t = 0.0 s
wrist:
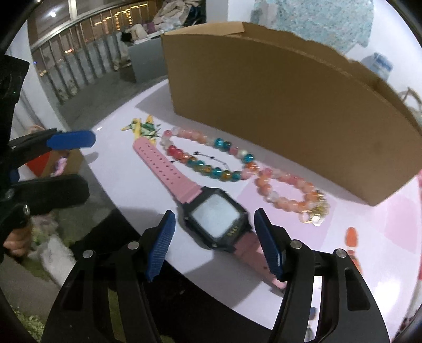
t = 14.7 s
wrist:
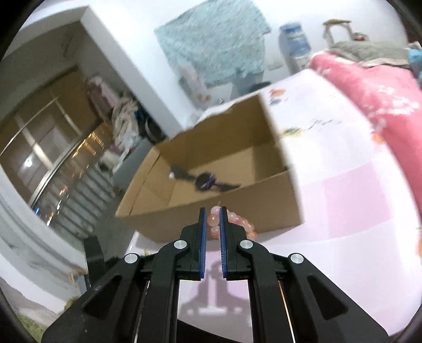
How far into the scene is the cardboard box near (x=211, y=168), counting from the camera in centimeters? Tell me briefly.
Maybe 34.2 cm.
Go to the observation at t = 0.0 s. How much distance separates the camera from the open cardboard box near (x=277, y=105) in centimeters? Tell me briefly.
I'd estimate 12.2 cm.
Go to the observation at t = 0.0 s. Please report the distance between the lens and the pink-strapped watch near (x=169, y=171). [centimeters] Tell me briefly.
It's roughly 15.8 cm from the lens.
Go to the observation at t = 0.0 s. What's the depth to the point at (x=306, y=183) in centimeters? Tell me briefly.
The depth is 14.4 cm.
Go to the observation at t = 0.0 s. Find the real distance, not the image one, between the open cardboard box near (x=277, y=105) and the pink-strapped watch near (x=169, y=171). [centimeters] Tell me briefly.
That's roughly 11.9 cm.
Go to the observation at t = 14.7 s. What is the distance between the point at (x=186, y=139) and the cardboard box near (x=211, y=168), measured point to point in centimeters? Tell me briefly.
That's roughly 8.2 cm.
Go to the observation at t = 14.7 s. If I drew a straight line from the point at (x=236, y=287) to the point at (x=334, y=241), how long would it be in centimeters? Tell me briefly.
Somewhere around 12.7 cm.
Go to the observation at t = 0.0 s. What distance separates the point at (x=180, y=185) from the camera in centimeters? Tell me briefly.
Looks like 14.7 cm.
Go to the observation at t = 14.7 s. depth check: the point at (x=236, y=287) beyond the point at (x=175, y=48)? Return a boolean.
false
